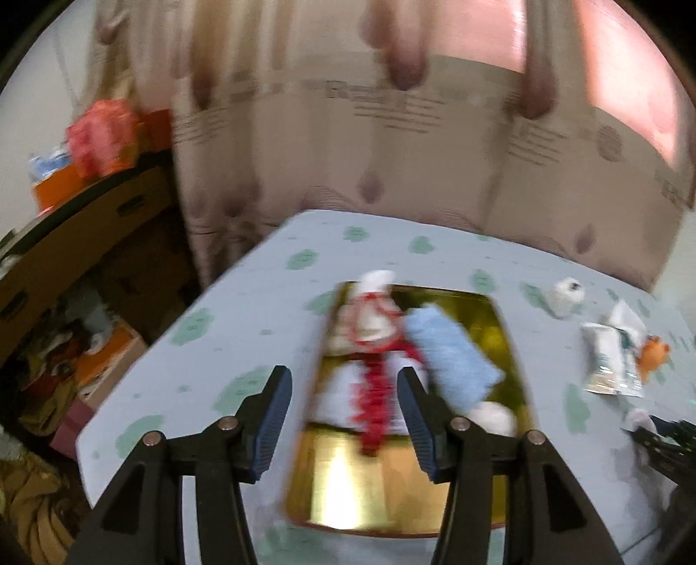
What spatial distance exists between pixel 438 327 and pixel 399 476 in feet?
0.446

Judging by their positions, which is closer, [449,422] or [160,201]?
[449,422]

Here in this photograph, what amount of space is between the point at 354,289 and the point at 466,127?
0.390 meters

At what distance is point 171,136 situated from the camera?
0.537 meters

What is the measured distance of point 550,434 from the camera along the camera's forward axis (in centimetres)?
17.9

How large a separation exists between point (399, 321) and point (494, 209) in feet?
1.314

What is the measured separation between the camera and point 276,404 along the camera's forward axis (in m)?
0.091

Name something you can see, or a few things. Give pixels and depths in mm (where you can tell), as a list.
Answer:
- white ball (492, 415): 175 mm
- gold tin (500, 330): 234 mm
- red bag (102, 135)
- light blue fluffy cloth (453, 357): 219 mm

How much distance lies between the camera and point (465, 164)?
42.4cm

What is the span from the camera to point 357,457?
186mm

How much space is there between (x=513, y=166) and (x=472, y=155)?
0.080 m

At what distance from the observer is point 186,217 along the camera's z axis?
1.820 ft

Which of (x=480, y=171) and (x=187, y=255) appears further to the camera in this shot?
(x=187, y=255)

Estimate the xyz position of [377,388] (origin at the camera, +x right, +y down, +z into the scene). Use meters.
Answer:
(0.028, 0.074, 0.212)

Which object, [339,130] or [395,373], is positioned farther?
[339,130]

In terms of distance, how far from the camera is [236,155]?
1.849ft

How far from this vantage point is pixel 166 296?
0.744 meters

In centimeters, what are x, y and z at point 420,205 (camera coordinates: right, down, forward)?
(16.2, -19.6, 51.8)
